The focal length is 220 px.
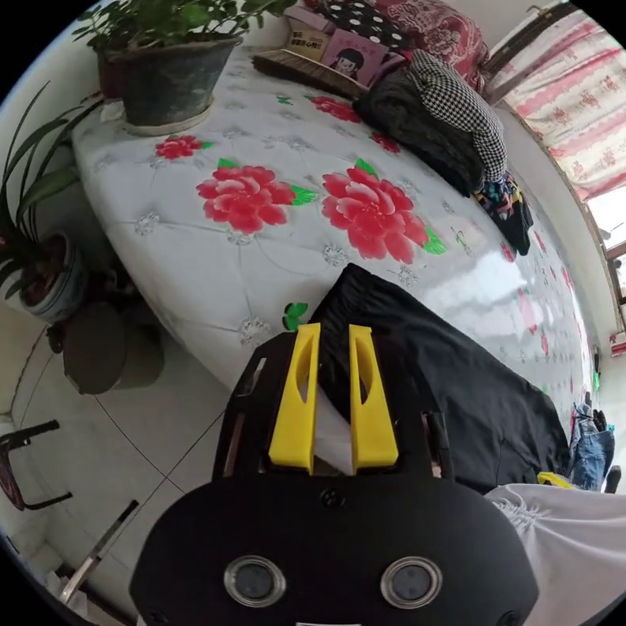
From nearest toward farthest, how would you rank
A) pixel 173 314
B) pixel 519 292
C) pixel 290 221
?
pixel 173 314 → pixel 290 221 → pixel 519 292

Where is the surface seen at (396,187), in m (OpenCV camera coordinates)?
(0.167, -0.266, 0.401)

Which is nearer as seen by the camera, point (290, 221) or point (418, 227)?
point (290, 221)

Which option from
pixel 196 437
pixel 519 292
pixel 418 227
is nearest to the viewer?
pixel 418 227

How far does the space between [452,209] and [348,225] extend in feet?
1.16

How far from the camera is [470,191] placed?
0.50 meters

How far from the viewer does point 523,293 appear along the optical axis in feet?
1.64

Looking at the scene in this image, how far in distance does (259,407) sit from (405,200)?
18.30 inches

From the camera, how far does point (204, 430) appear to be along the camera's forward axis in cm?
94.6

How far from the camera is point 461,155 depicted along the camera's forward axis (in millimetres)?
436

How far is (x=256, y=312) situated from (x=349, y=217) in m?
0.21

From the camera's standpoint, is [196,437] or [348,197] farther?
[196,437]

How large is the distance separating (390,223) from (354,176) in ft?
0.38

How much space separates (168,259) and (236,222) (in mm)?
97

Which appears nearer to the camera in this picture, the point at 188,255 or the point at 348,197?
the point at 188,255

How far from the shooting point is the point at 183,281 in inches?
9.13

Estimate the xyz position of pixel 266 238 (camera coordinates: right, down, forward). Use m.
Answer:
(-0.062, -0.096, 0.276)

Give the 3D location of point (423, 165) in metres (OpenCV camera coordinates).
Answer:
(0.295, -0.417, 0.492)

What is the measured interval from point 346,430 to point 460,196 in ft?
2.25

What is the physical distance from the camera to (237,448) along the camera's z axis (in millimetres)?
62

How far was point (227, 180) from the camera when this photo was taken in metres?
0.29

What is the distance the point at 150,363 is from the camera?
807 mm

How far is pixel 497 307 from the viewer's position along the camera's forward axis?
412 millimetres
